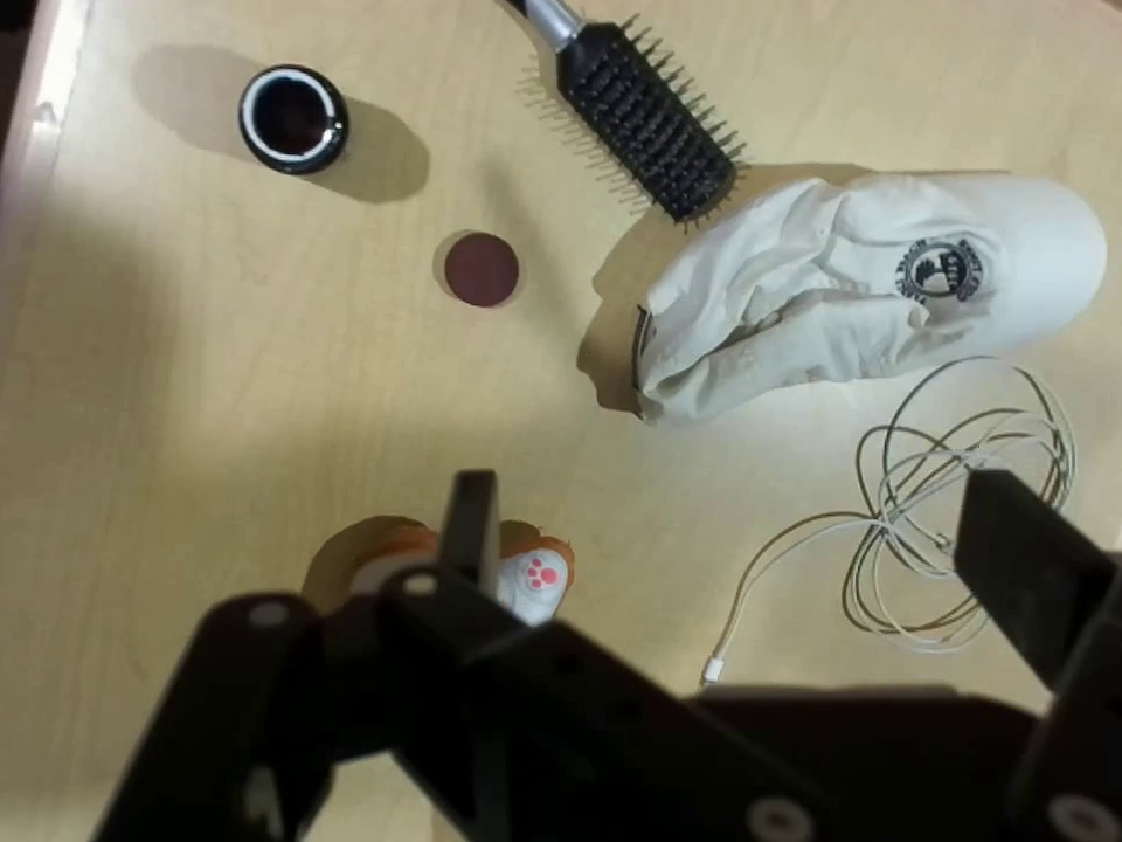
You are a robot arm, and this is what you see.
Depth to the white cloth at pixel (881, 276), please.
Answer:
52 cm
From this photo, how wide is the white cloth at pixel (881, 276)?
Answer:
12 cm
